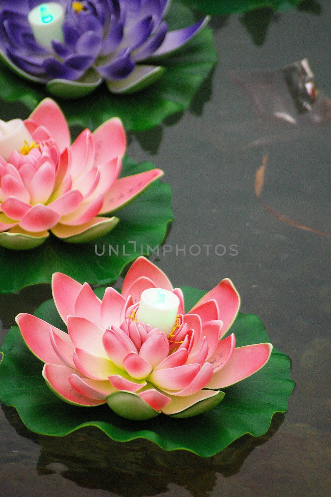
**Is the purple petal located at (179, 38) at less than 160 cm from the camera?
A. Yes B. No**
A

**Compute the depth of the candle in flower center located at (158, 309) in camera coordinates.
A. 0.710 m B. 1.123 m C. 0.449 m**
A

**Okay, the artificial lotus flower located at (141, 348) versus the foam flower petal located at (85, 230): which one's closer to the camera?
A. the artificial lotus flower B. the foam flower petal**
A

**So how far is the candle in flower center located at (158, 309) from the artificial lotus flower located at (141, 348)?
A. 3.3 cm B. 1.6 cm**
A

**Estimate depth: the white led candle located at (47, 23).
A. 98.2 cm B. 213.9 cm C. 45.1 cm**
A

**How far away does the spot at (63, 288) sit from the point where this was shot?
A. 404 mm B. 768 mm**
B

